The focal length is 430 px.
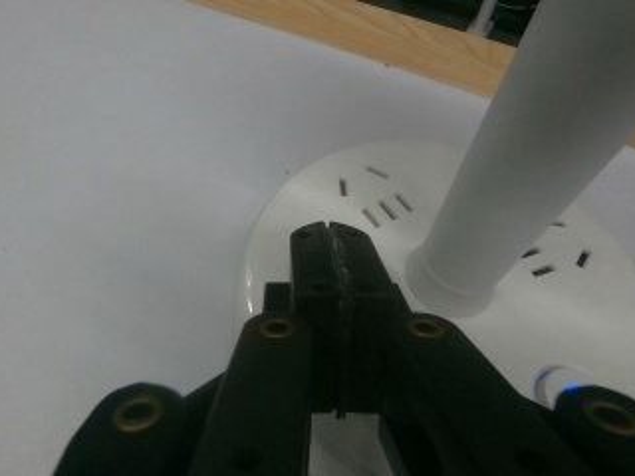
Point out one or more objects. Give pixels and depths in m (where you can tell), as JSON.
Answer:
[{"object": "small blue light", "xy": [574, 387]}, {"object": "thick white stem", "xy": [548, 129], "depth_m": 0.073}]

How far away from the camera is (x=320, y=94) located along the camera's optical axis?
216 mm

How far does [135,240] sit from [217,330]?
4.8 cm

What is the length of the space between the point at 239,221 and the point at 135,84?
0.10m

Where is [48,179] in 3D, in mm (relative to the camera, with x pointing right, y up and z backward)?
(-110, 24, -167)

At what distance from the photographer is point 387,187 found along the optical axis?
141 millimetres

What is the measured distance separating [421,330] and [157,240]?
4.44 inches

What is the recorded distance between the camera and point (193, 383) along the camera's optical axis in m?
0.13

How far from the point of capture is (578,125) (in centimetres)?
7.0

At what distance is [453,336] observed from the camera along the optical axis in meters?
0.07

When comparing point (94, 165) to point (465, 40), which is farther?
point (465, 40)

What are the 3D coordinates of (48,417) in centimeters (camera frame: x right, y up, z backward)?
(-7.7, -5.2, -11.7)

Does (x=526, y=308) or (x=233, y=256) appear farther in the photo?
(x=233, y=256)

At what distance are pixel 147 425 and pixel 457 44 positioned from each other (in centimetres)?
30.6

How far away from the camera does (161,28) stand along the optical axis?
9.40 inches

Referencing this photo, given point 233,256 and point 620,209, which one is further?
point 620,209

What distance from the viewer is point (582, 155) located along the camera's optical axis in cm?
7.5

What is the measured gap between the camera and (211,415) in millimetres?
53
